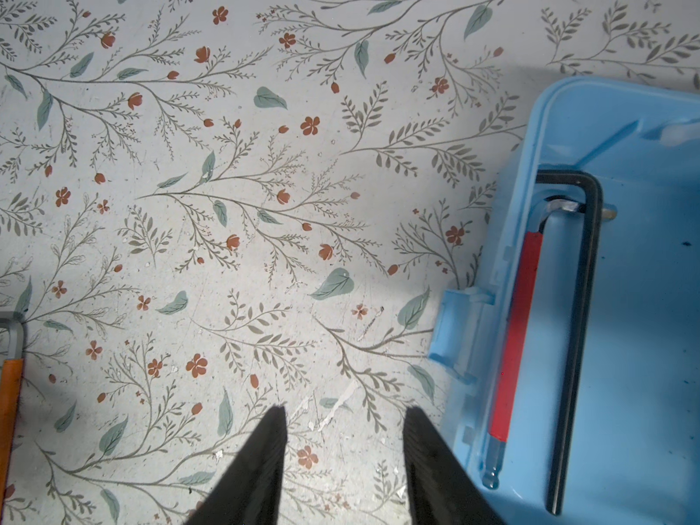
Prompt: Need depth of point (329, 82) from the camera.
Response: 9.6 in

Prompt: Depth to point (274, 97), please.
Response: 9.8 in

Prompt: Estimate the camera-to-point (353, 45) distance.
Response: 9.7 in

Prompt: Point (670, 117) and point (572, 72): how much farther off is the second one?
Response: 2.8 in

